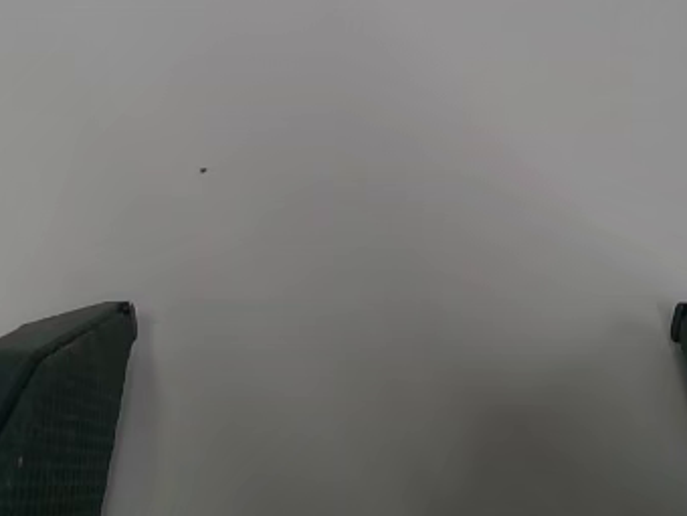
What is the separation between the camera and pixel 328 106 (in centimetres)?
13.1

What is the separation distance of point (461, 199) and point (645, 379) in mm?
37

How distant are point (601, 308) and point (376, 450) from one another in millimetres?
37

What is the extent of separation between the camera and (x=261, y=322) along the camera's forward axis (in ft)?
0.35

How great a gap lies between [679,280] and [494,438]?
3.7cm

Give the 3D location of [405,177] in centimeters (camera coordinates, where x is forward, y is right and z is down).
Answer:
(12.3, 0.9, -1.2)

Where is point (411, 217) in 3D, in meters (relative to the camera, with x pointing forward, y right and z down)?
(0.118, 0.010, -0.006)

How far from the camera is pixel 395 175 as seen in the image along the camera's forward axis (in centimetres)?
12.3

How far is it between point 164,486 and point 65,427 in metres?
0.02

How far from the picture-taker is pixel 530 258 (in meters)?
0.12

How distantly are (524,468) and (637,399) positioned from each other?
1.8 centimetres

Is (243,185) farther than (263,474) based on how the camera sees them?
Yes

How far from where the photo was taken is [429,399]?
103 mm

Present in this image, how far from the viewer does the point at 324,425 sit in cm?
10.0

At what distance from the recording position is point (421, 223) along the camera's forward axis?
0.12 m

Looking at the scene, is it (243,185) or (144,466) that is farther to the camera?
(243,185)

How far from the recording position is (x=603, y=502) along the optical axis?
95mm

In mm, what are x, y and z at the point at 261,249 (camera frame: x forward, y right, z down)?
(115, -12, -1)

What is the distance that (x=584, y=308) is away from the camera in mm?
110
